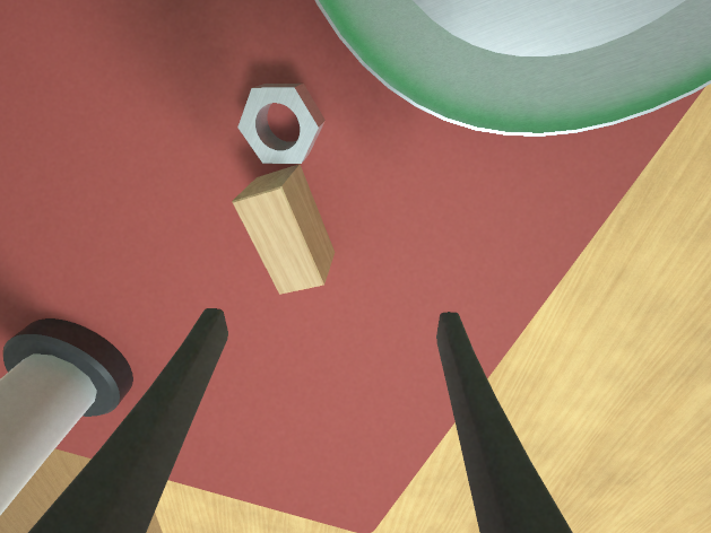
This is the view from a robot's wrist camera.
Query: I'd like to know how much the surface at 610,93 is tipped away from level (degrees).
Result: approx. 24°
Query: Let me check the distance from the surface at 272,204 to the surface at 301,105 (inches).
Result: approx. 1.7 inches
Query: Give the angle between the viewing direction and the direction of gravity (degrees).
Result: approx. 32°
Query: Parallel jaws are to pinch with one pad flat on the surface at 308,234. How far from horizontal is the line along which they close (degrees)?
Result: approx. 2°
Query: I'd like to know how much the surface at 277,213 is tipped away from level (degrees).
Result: approx. 0°
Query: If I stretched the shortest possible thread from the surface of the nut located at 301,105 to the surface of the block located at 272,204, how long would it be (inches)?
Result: approx. 0.2 inches
